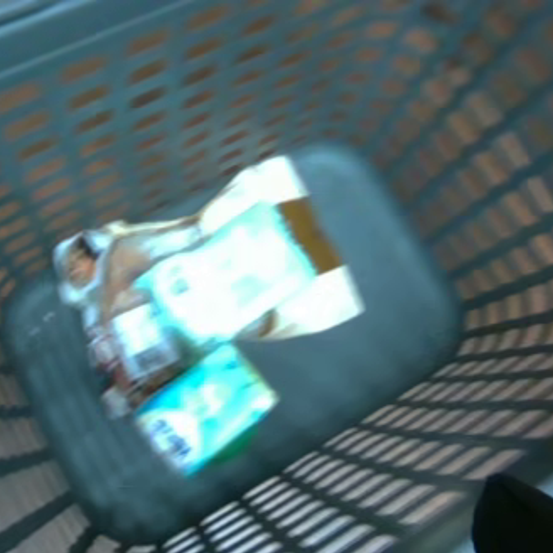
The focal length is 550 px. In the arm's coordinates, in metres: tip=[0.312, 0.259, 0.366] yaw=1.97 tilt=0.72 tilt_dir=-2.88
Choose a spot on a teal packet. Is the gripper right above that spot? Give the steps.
Teal packet: pixel (201, 413)
Where the gripper would land: (149, 456)
Gap right in the picture ≈ 0.028 m
Gap up in the picture ≈ 0.028 m
Picture right, in the arm's axes = (cos(yaw), sin(yaw)) = (cos(1.97), sin(1.97)) = (-0.389, 0.921)
Picture up, in the arm's axes = (-sin(yaw), cos(yaw)) = (-0.921, -0.389)
Move = gap right × picture right + gap up × picture up = 0.028 × (-0.389, 0.921) + 0.028 × (-0.921, -0.389) = (-0.037, 0.015) m
Goal = tip + move = (0.312, 0.259) + (-0.037, 0.015) = (0.275, 0.274) m
Length of the move = √((-0.037)² + 0.015²) = 0.040 m
Lined up (within 0.02 m)? 0.040 ≥ 0.02, so no
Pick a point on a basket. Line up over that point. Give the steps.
Basket: pixel (504, 132)
Where the gripper would land: (149, 456)
Gap right in the picture ≈ 0.224 m
Gap up in the picture ≈ 0.214 m
Picture right, in the arm's axes = (cos(yaw), sin(yaw)) = (cos(1.97), sin(1.97)) = (-0.389, 0.921)
Picture up, in the arm's axes = (-sin(yaw), cos(yaw)) = (-0.921, -0.389)
Move = gap right × picture right + gap up × picture up = 0.224 × (-0.389, 0.921) + 0.214 × (-0.921, -0.389) = (-0.284, 0.123) m
Goal = tip + move = (0.312, 0.259) + (-0.284, 0.123) = (0.028, 0.382) m
Length of the move = √((-0.284)² + 0.123²) = 0.309 m
Already lined up (within 0.02 m)? 0.309 ≥ 0.02, so no
